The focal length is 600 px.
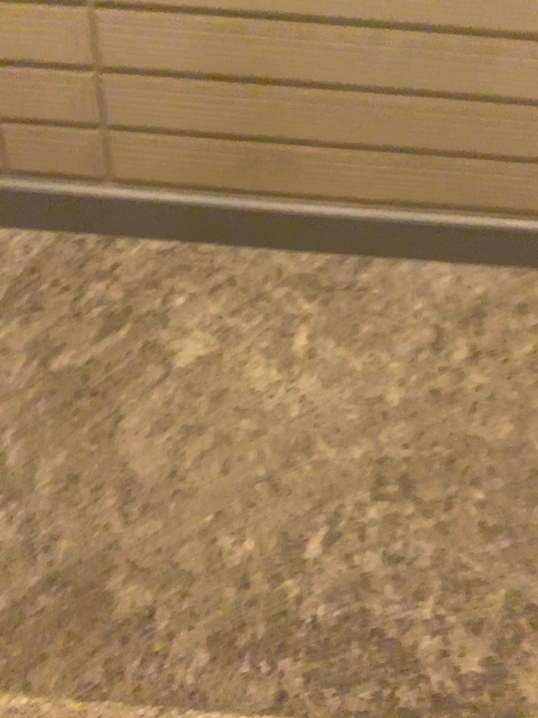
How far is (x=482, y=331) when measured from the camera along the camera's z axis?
3203mm

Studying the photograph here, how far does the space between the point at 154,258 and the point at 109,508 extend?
182 cm

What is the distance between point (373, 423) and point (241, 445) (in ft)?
1.93

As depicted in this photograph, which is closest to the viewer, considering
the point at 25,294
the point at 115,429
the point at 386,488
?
the point at 386,488

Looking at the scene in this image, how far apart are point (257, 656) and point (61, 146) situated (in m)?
2.89

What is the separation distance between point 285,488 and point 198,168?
2011mm

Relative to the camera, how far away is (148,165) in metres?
3.44

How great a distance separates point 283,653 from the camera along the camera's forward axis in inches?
69.8

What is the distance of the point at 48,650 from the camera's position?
5.70ft

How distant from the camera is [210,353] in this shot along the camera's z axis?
114 inches

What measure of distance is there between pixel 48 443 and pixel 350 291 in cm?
186

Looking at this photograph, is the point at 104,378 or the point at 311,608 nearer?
the point at 311,608

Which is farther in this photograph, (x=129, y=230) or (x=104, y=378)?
(x=129, y=230)

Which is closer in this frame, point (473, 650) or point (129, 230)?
point (473, 650)

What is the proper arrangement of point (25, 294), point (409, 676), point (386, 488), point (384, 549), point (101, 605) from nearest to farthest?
point (409, 676) → point (101, 605) → point (384, 549) → point (386, 488) → point (25, 294)

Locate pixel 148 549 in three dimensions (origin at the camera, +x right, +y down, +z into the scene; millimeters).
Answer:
(-405, 673, 2021)

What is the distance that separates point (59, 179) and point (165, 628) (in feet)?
8.79

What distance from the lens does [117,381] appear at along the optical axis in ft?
8.85

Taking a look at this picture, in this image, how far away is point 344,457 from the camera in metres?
2.41

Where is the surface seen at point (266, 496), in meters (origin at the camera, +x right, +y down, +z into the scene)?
(-0.01, 0.54, 2.23)

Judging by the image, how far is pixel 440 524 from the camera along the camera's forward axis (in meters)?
2.18

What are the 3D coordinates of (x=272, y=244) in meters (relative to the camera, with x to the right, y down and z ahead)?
(0.02, -0.66, 3.68)

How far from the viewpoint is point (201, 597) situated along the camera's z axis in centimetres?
190
